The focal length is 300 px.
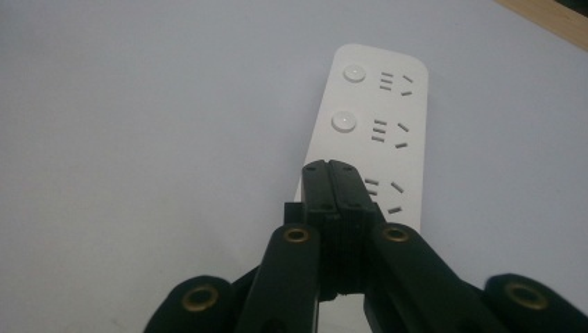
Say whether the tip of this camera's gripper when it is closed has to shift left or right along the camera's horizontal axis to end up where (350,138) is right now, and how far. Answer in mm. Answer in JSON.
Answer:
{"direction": "right", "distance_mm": 24}

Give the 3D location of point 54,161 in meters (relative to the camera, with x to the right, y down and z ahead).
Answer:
(-0.152, -0.004, 0.190)

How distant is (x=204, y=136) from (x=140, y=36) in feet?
0.386

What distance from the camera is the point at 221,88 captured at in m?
0.226

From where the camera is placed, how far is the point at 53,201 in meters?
0.178

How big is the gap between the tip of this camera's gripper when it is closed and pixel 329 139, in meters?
0.066

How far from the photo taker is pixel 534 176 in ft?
0.667

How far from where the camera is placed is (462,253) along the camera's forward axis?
177mm

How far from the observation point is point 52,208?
0.176 meters

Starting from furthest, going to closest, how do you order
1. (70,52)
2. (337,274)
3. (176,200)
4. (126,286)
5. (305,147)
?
(70,52) > (305,147) > (176,200) > (126,286) > (337,274)

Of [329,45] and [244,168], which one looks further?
[329,45]

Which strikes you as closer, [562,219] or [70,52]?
[562,219]

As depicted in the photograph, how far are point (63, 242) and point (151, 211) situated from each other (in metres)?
0.049

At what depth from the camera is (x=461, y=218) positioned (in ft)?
0.613

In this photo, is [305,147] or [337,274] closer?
[337,274]

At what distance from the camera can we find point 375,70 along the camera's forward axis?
20.0 centimetres

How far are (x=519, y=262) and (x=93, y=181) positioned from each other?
0.858 ft

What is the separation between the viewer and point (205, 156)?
0.650 feet

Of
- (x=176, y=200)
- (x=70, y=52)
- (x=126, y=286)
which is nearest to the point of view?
(x=126, y=286)

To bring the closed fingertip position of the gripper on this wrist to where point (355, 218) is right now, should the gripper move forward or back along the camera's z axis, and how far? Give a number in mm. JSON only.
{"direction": "back", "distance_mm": 35}

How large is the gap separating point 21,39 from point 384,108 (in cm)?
28.6

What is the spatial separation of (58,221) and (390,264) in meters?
0.191

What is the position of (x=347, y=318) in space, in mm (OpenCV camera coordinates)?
(21, 58, 114)

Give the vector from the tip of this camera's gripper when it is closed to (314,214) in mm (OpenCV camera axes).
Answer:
(-4, 4, -35)

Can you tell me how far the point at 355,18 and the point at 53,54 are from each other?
0.252 m

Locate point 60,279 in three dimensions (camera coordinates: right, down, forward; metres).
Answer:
(-0.123, 0.060, 0.158)

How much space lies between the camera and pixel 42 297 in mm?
154
